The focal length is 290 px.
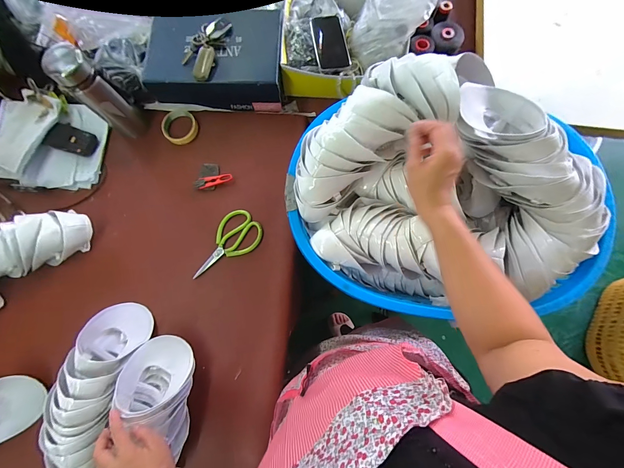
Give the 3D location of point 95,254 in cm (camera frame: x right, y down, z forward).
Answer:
(-50.3, 4.7, 67.5)

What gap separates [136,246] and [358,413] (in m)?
0.656

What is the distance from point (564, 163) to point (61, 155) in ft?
3.330

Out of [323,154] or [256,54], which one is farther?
[256,54]

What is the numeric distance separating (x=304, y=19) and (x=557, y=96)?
66.7 cm

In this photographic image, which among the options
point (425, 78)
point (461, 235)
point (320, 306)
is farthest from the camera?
point (320, 306)

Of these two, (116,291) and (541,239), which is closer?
(541,239)

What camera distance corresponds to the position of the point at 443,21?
28.02 inches

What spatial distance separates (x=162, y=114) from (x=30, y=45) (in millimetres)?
308

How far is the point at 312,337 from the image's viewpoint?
1226 mm

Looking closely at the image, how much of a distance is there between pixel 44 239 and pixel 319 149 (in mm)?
581

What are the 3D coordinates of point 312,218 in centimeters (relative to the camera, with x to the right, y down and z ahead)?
(0.1, -3.0, 58.0)

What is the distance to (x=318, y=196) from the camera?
561 millimetres

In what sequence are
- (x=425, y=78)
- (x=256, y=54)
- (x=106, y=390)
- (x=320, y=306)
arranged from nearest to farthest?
(x=425, y=78) → (x=106, y=390) → (x=256, y=54) → (x=320, y=306)

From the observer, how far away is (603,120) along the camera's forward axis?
28.80 inches

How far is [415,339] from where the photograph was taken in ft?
1.837

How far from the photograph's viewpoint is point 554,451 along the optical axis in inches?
5.93

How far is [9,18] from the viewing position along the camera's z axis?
0.652 meters

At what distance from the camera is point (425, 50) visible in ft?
2.208

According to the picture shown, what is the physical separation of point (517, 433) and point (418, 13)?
2.528 feet

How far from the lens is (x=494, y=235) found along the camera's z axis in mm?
545

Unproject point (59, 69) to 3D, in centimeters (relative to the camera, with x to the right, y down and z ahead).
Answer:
(-45.3, -29.5, 52.2)

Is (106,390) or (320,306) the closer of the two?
(106,390)
